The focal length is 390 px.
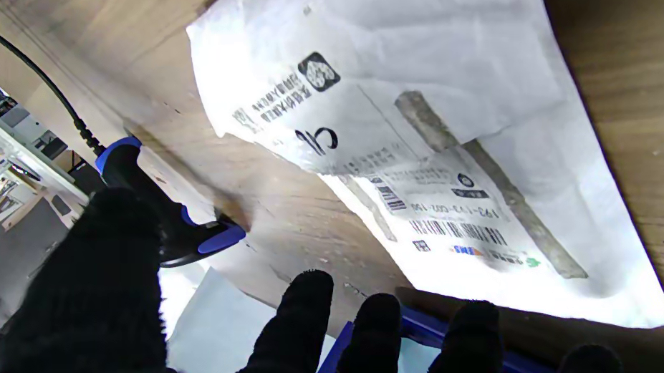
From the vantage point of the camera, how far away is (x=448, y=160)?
0.138m

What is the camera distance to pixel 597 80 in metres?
0.102

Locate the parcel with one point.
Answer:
(415,129)

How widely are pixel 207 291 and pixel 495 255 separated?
3.139 ft

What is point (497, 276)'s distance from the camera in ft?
0.575

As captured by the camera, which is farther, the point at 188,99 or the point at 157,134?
the point at 157,134

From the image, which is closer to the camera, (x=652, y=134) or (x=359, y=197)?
(x=652, y=134)

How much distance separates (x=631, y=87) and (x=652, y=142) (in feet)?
0.064

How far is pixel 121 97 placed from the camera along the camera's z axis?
1.119 ft

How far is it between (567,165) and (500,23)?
0.159 ft

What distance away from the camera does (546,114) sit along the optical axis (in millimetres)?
111

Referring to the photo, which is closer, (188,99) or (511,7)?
(511,7)

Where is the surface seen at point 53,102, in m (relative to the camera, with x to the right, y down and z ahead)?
(-0.342, -0.102, 0.504)

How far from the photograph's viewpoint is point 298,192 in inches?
11.06

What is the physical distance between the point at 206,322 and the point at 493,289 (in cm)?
88.0

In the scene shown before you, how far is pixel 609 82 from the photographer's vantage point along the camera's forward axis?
10.1 centimetres

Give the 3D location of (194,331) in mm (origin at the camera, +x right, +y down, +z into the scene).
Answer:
(-326, 345, 932)

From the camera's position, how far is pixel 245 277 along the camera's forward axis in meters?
0.749
